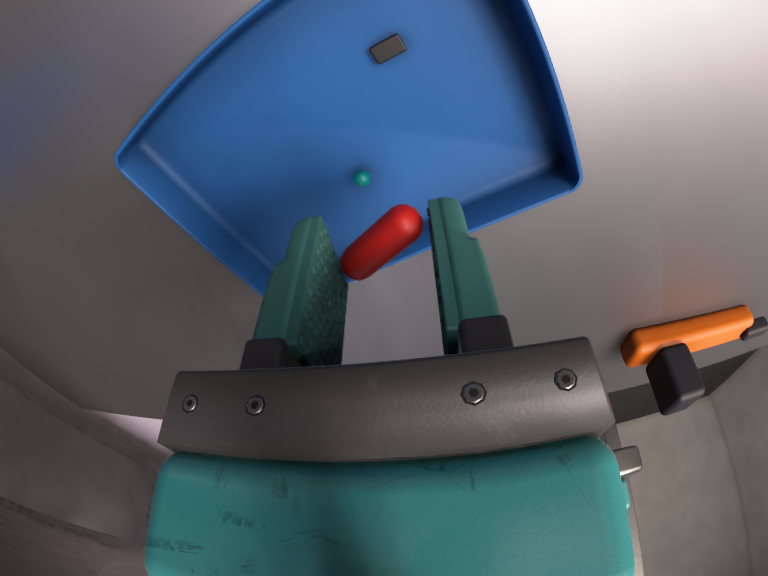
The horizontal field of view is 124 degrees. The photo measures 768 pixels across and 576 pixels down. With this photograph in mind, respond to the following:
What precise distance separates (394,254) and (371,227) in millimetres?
12

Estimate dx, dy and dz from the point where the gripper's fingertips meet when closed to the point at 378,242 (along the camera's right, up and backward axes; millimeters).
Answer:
(-2, -1, 17)

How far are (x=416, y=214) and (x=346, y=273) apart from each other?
1.29 inches

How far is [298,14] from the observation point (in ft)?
0.424

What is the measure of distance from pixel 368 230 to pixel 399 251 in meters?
0.012

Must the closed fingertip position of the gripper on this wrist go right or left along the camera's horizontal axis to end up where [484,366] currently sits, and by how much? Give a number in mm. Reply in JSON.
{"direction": "right", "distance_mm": 19}

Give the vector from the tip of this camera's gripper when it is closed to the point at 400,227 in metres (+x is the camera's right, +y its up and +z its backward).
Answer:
(0.005, 0.004, 0.022)

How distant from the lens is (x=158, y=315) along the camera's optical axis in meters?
0.312

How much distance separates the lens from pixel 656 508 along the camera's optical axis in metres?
2.618

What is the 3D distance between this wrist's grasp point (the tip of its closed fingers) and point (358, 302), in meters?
0.167

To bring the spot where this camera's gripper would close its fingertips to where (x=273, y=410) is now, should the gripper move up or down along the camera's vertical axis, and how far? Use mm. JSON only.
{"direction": "down", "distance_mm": 39}

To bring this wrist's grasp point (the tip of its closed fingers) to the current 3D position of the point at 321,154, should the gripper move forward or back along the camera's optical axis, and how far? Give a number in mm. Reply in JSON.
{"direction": "forward", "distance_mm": 59}

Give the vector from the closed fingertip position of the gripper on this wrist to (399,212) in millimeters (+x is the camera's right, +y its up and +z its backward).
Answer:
(5, 8, 22)

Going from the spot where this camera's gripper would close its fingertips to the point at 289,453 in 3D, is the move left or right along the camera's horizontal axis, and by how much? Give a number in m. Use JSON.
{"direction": "left", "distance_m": 0.017}

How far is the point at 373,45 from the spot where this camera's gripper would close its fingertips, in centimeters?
10.0

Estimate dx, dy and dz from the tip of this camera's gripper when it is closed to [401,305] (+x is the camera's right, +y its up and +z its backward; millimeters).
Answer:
(15, -30, -166)

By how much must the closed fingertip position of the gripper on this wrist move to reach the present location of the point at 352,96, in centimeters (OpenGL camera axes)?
(-1.6, 8.3, -3.3)

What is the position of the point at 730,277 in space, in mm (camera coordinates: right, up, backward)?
(393, 12, -266)

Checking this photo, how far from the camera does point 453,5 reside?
12.6cm

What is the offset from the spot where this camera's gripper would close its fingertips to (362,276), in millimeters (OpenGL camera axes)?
(-7, -11, 7)
